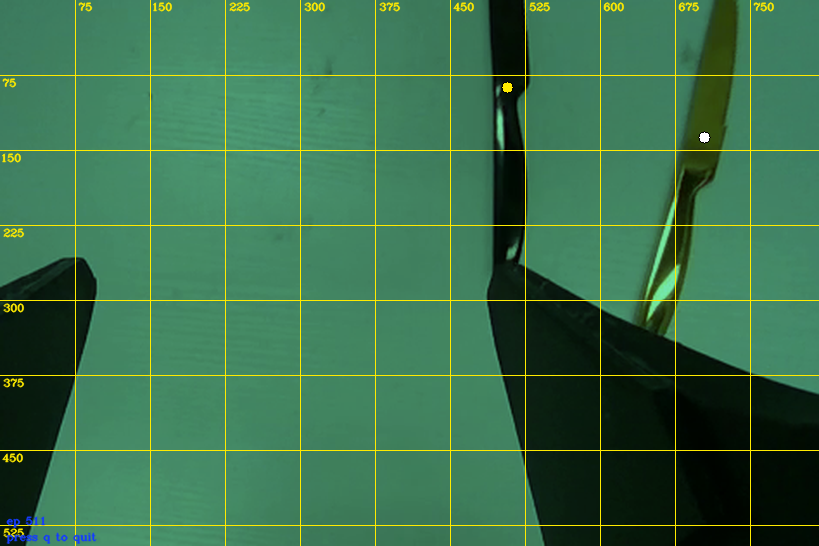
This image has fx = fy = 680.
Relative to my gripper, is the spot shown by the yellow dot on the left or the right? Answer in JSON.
{"result": "right"}
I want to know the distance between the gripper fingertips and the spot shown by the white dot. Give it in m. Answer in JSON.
{"result_m": 0.291}
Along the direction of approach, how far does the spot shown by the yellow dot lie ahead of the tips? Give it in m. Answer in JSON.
{"result_m": 0.187}
